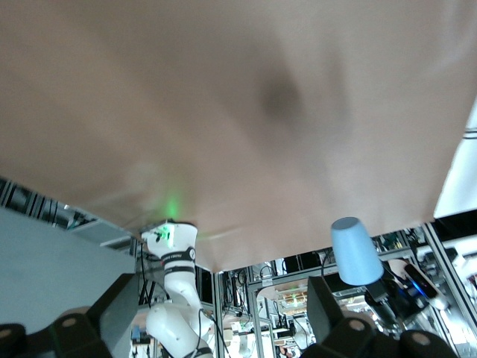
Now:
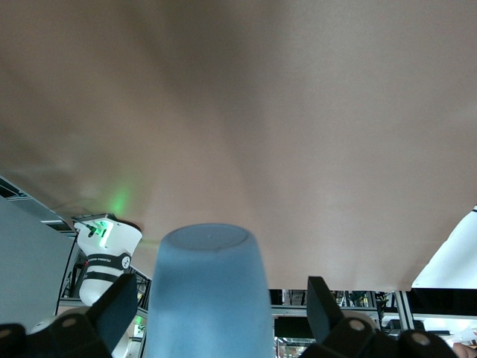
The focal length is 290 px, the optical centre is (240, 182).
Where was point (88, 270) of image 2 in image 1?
[165, 267]
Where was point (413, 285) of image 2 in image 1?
[435, 215]
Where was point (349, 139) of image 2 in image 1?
[350, 111]
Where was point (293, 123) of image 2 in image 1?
[304, 111]
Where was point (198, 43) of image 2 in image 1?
[226, 75]
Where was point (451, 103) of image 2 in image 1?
[420, 65]
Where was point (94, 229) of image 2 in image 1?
[159, 234]
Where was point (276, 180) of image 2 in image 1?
[299, 157]
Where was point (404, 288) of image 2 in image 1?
[428, 220]
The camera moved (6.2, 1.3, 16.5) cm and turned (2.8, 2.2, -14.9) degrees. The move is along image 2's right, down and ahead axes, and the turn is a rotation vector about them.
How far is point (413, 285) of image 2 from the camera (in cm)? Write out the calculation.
Match in image 1: (435, 215)
Lens distortion: small
Without the rotation = (435, 215) rotated by (-2.8, -2.2, 14.9) degrees = (405, 275)
Shift in y = 275 - 285 = -10 px
Pixels from centre = 275 - 182 = 93 px
Depth = (focal length * move down - pixels from centre * move ahead) / shift = (290 * 1.3 - 93 * 16.5) / (-10) = (377 - 1534.5) / (-10) = -1157.5 / (-10) = 115.8 cm
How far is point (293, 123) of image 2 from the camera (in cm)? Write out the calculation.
Match in image 1: (304, 111)
Lens distortion: small
Without the rotation = (304, 111) rotated by (-2.8, -2.2, 14.9) degrees = (306, 143)
Shift in y = 143 - 123 = 20 px
Pixels from centre = 143 - 182 = -39 px
Depth = (focal length * move down - pixels from centre * move ahead) / shift = (290 * 1.3 - (-39) * 16.5) / 20 = (377 - (-643.5)) / 20 = 1020.5 / 20 = 51.0 cm
